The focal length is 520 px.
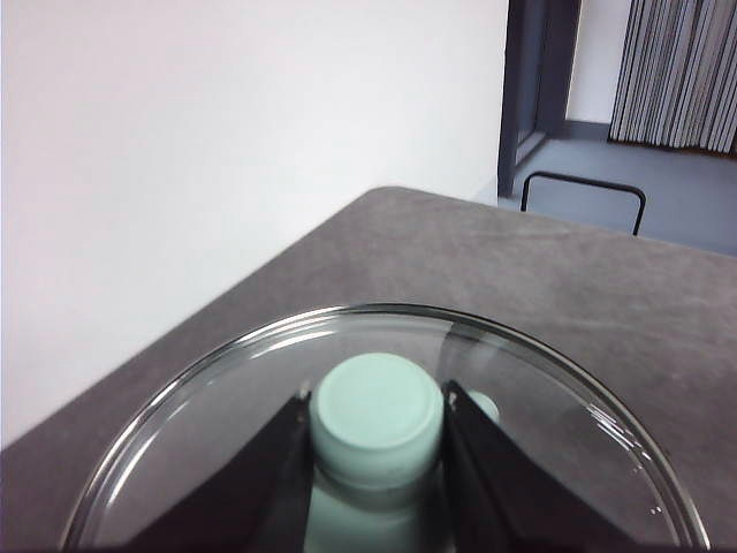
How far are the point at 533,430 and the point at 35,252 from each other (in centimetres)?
47.0

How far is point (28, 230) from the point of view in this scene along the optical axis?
45.9 centimetres

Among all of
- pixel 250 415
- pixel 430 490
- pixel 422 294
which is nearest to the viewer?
pixel 430 490

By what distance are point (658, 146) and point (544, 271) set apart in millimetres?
2622

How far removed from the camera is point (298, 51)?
2.218 feet

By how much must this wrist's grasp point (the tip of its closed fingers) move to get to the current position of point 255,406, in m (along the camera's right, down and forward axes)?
(-0.041, 0.013, 0.050)

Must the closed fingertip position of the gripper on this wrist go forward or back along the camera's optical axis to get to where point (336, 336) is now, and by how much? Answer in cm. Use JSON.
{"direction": "forward", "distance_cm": 6.6}

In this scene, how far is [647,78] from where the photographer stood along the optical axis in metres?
2.731

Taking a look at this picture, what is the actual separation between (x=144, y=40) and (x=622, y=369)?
0.573 meters

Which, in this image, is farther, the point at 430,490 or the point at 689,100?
the point at 689,100

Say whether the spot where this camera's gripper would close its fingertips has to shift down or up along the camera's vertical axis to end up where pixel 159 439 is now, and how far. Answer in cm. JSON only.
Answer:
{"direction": "down", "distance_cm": 2.0}

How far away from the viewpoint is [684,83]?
8.671 ft

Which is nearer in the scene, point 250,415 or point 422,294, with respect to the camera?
point 250,415

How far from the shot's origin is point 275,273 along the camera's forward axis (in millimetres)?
709

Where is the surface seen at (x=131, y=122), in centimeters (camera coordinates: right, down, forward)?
(-23.9, -15.0, 51.2)

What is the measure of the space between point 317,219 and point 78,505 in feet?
2.255

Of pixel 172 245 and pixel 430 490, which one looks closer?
pixel 430 490

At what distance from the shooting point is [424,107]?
39.41 inches

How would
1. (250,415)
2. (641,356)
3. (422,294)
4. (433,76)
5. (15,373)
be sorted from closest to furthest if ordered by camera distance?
1. (250,415)
2. (15,373)
3. (641,356)
4. (422,294)
5. (433,76)

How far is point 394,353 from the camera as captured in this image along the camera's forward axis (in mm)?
186

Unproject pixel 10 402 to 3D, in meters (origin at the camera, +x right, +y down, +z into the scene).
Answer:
(-0.341, 0.117, 0.489)

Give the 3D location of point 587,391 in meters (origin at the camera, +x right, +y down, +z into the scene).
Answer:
(0.068, 0.037, 0.171)

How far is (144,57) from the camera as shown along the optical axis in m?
0.503

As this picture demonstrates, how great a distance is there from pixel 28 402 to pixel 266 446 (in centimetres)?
52.6

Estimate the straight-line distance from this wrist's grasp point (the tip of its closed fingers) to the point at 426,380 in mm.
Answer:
15

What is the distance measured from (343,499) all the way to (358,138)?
0.783 meters

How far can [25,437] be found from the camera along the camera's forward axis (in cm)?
50.0
